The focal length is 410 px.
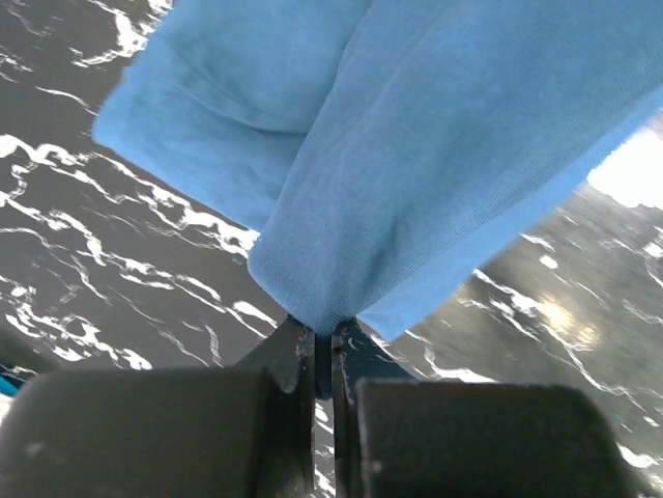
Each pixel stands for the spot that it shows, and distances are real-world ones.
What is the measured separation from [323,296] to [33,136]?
0.309m

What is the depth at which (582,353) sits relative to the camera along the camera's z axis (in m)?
0.265

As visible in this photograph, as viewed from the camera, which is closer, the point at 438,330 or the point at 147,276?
the point at 438,330

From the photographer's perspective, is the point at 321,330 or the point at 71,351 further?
the point at 71,351

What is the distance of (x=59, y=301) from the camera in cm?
35.1

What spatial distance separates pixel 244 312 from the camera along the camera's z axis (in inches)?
12.31

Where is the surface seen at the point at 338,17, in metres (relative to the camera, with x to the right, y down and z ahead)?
(0.003, -0.124, 0.211)

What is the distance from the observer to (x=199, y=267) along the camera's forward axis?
0.310 m

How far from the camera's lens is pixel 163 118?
25.2 centimetres

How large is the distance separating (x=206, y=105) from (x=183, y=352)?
202 mm

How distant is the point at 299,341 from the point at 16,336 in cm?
40.0

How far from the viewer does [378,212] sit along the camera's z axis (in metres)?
0.134

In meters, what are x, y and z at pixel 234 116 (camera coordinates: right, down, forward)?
(-0.059, -0.082, 0.242)

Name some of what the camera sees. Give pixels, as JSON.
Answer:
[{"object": "blue t-shirt", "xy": [445, 156]}]

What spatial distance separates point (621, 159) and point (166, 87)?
0.272 metres

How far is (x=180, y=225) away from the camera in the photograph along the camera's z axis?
0.303 metres

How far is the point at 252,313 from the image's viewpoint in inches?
12.26

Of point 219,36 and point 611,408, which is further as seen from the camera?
point 219,36
